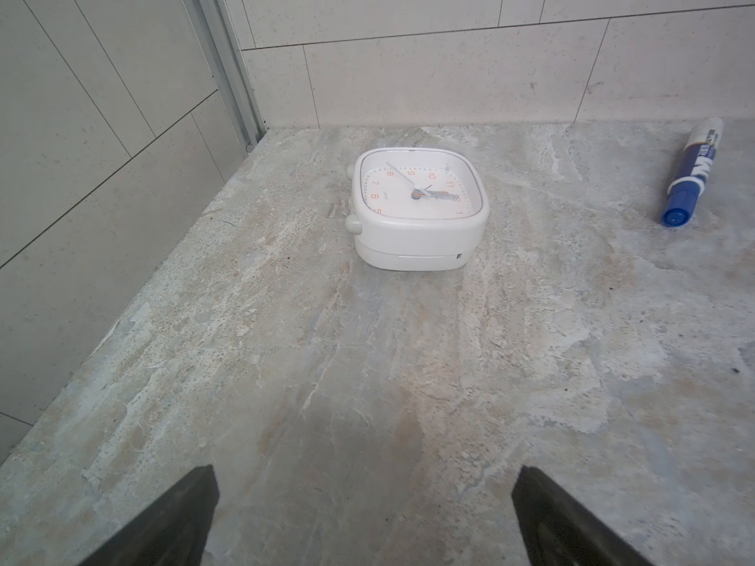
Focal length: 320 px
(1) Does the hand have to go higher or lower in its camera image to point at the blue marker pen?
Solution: up
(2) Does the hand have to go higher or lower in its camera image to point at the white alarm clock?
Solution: up
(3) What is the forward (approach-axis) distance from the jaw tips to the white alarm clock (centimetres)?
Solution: 14.4 centimeters
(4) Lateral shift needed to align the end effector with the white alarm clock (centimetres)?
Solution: 3.8 centimeters to the right
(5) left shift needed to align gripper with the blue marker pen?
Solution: no
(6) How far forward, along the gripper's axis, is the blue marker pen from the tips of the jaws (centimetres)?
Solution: 17.3 centimeters
